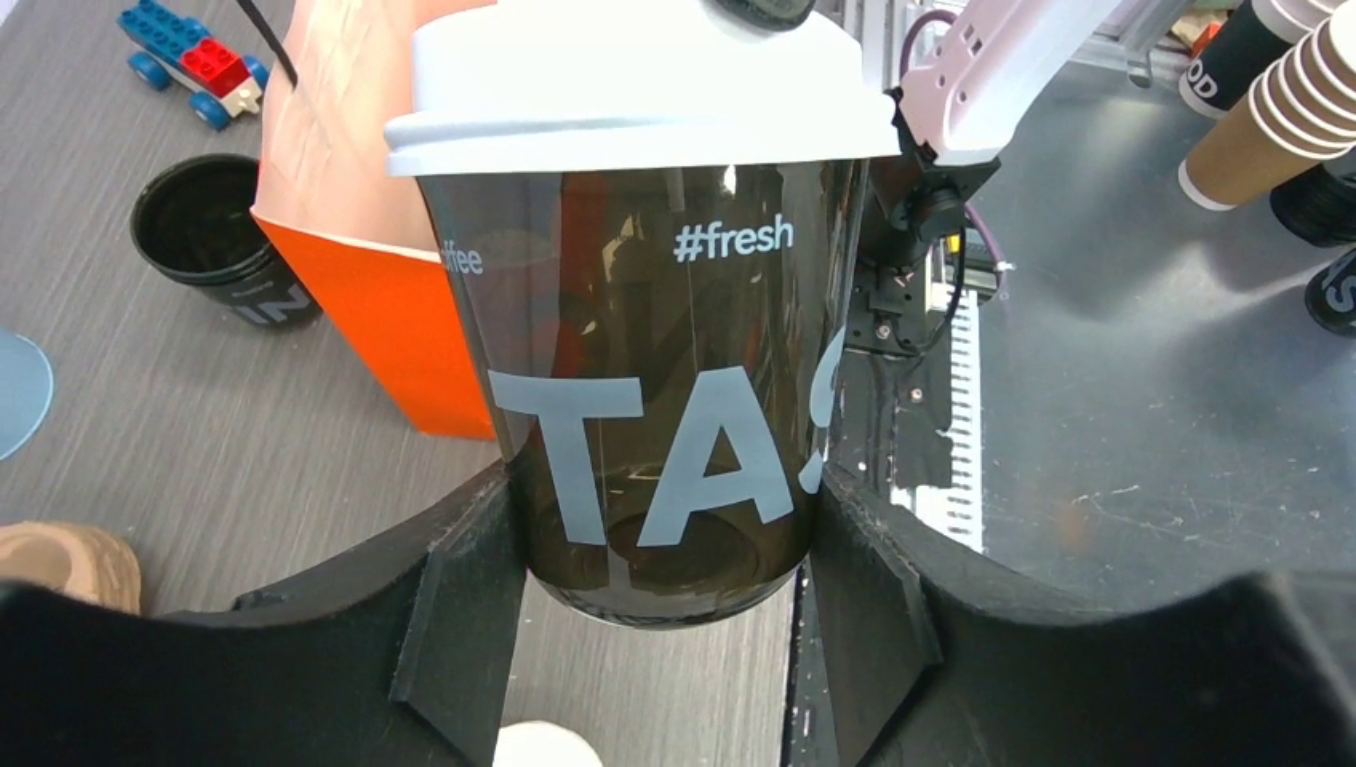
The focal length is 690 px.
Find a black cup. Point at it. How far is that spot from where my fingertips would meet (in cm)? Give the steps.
Where the fingertips would meet: pixel (666, 470), depth ≈ 14.9 cm
Black cup: pixel (200, 238), depth ≈ 45.2 cm
Ahead = object depth - fingertip depth = 45.2 - 14.9 = 30.3 cm
Right of the fingertips ≈ -31.2 cm
Down from the fingertips ≈ -11.6 cm
Total distance = √(ahead² + right² + down²) = √(30.3² + (-31.2)² + (-11.6)²) = 45.0 cm
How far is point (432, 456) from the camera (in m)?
0.480
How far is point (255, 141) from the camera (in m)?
0.553
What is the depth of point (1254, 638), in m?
0.038
